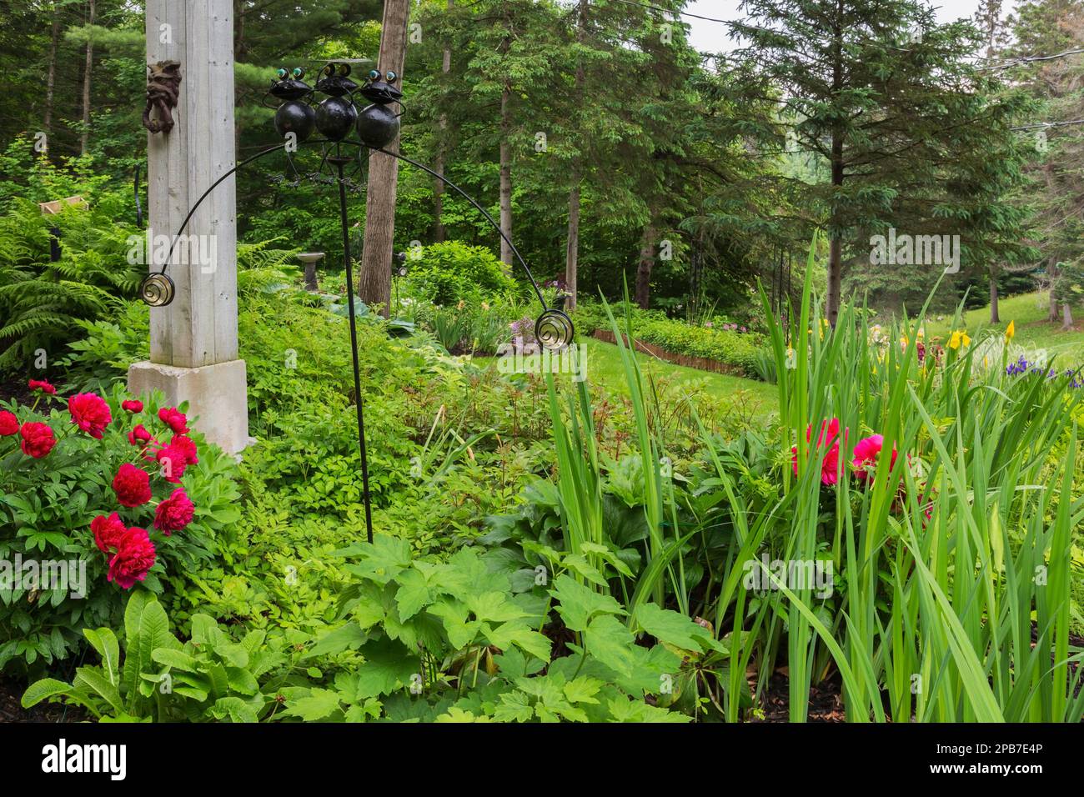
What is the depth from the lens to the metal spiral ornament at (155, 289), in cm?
280.3
